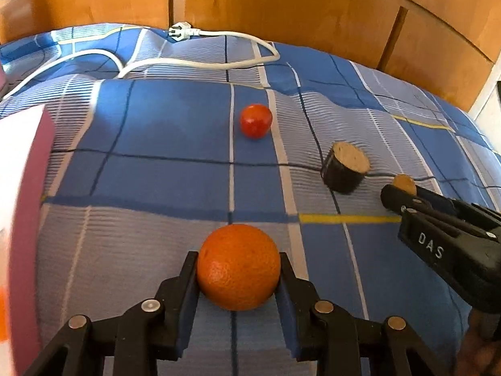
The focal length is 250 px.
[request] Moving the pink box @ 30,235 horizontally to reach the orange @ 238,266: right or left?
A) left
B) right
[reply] B) right
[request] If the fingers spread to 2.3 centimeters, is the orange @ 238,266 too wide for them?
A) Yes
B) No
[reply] A) Yes
